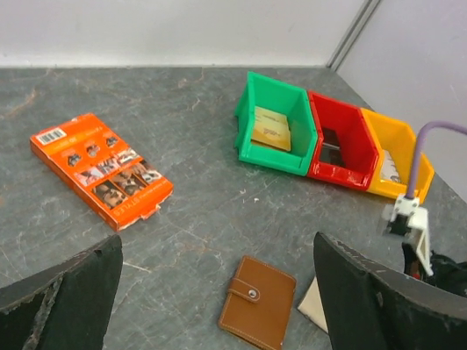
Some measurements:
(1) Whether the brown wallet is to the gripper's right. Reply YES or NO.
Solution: YES.
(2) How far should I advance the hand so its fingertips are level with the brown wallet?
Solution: The approach depth from the fingertips to the brown wallet is about 3.0 in.
